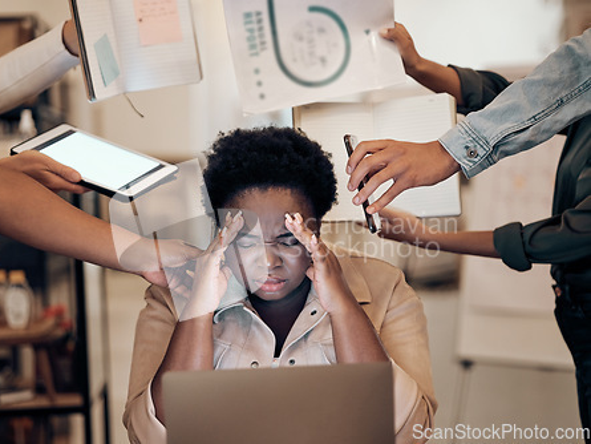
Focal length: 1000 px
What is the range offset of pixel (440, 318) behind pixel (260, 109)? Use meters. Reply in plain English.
I'd say 0.23 m.
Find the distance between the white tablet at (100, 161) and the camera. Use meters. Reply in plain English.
1.33 m from the camera.
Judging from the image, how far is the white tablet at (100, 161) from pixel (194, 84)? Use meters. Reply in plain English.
That's roughly 0.18 m.
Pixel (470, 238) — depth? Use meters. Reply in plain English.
Maybe 1.40 m.
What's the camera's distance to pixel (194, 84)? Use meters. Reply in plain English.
It's roughly 1.39 m from the lens.
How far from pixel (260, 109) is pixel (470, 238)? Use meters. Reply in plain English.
Just about 0.35 m.
